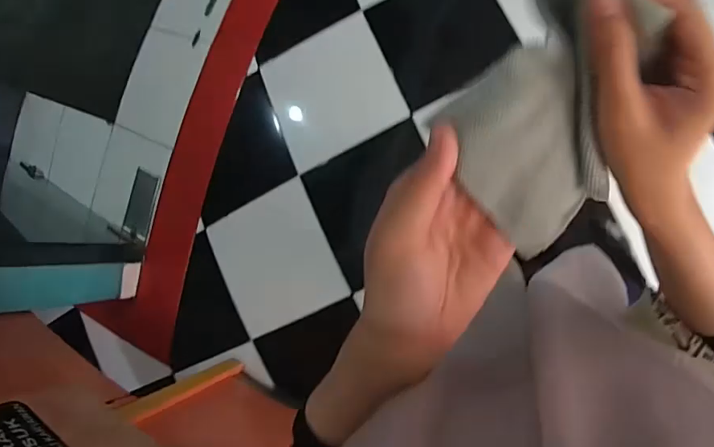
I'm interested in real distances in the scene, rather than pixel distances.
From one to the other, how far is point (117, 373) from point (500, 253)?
79.36 inches

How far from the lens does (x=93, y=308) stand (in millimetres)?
1820

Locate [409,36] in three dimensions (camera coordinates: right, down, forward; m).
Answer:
(0.149, -0.579, 1.460)

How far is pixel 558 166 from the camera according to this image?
0.220 meters

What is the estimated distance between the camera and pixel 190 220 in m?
1.634

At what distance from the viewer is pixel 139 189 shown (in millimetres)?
1724

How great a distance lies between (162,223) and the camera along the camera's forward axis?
1.682m

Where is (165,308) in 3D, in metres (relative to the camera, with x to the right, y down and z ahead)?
(-0.708, 0.316, 1.693)

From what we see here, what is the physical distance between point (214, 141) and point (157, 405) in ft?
2.874

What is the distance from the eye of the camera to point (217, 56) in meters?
1.619

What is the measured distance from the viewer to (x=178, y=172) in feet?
5.421

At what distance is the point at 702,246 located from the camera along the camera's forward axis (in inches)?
9.34

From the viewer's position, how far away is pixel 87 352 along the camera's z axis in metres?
1.887

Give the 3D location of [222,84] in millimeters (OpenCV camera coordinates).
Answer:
(-478, -450, 1613)

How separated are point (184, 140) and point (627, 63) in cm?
166.1
